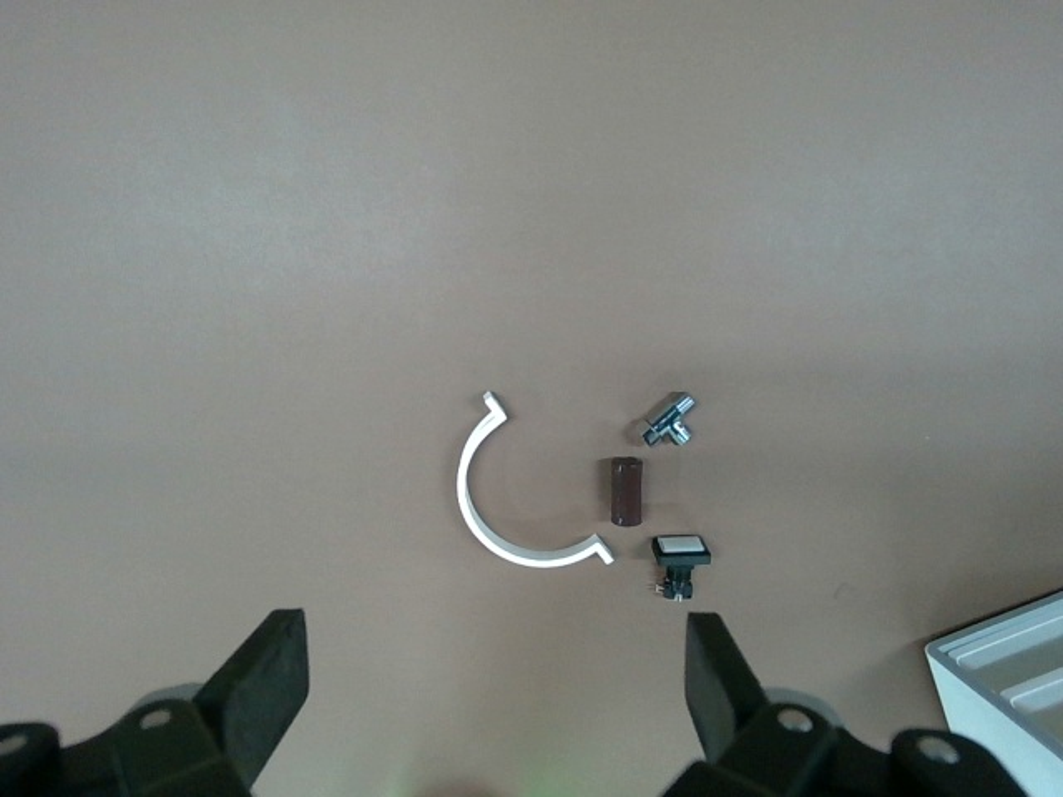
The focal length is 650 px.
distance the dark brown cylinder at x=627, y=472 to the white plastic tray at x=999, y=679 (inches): 16.6
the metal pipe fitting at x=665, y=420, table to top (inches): 0.8
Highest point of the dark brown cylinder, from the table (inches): 1.0
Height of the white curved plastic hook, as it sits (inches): 0.9
